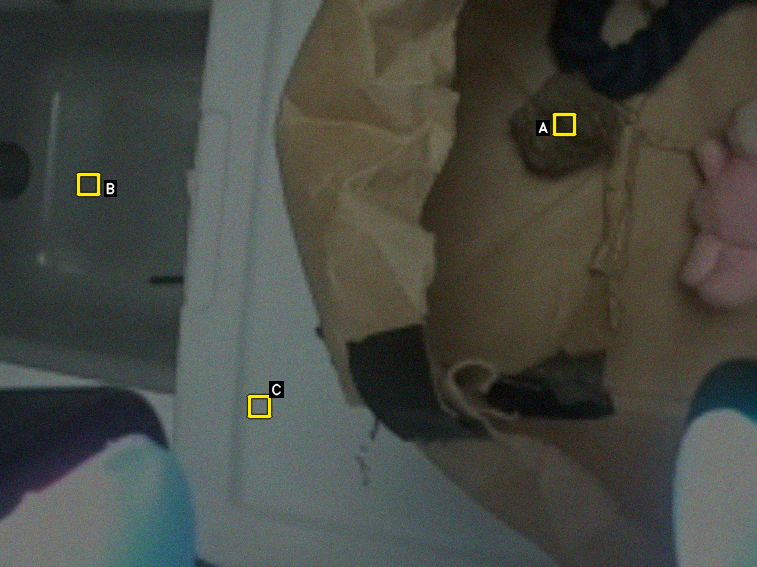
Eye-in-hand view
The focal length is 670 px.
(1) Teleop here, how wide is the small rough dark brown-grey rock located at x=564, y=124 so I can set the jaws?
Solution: 3.6 cm
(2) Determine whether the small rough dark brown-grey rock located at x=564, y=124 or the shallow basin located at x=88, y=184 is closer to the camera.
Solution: The small rough dark brown-grey rock
